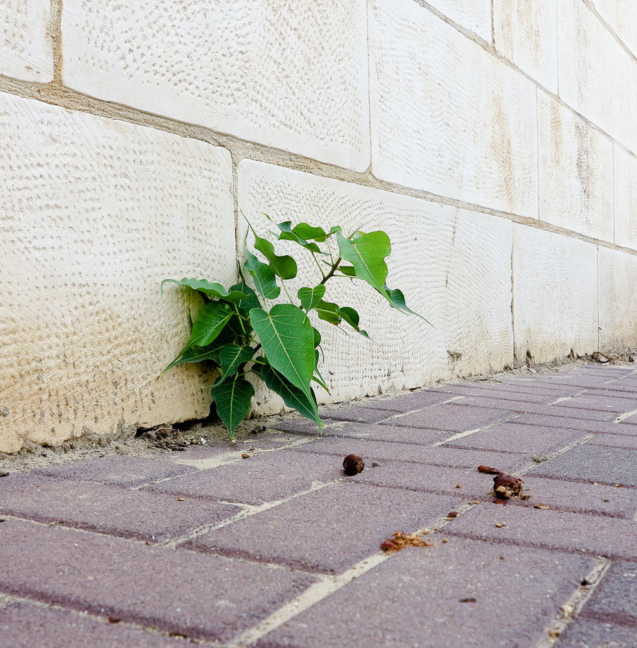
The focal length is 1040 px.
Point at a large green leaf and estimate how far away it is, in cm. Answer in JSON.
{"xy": [287, 342], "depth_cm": 87.0}
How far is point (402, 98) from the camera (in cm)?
124.8
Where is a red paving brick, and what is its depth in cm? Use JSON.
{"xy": [326, 527], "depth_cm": 66.6}
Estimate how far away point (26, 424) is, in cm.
80.6
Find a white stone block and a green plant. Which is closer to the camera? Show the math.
White stone block: pixel (419, 267), depth ≈ 126.5 cm
Green plant: pixel (280, 324), depth ≈ 87.9 cm
Comparison: 87.9 < 126.5
Closer: green plant
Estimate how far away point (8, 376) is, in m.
0.793
